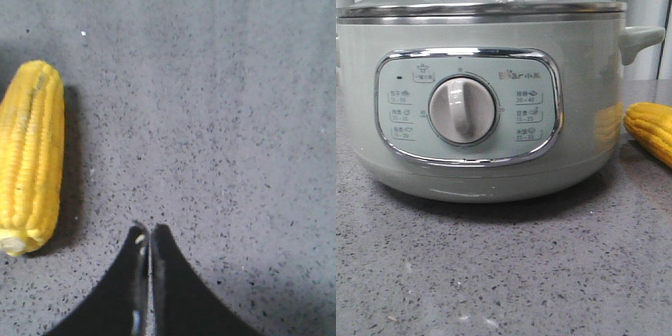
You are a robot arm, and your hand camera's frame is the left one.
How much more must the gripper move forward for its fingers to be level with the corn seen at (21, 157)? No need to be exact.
Approx. 10 cm.

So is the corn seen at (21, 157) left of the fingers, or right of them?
That's left.

